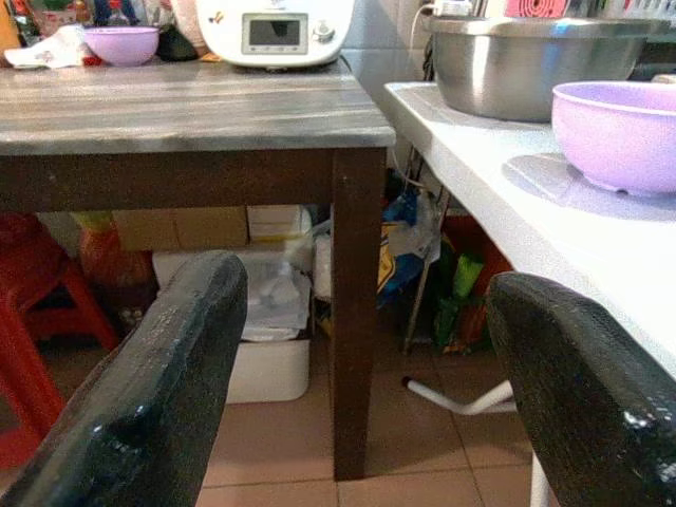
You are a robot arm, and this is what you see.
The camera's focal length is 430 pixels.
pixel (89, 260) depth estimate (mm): 1052
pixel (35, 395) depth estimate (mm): 779
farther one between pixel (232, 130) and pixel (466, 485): pixel (466, 485)
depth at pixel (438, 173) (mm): 468
